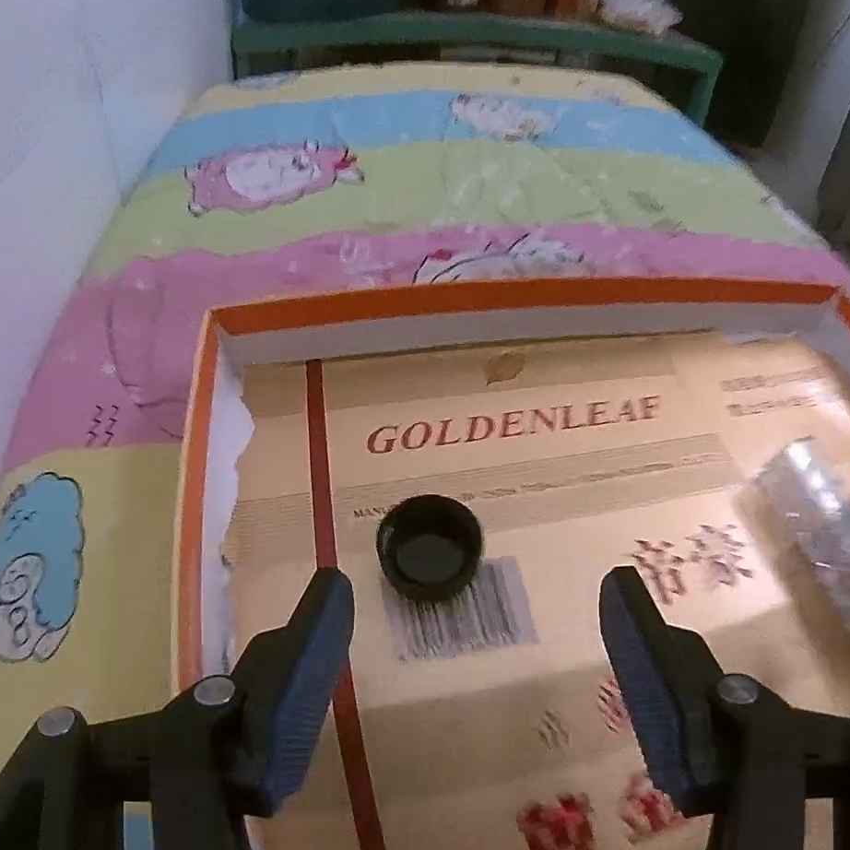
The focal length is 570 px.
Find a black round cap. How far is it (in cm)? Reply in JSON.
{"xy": [428, 539], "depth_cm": 16.3}
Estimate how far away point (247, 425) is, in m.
0.195
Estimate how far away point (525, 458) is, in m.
0.196
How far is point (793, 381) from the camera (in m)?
0.240
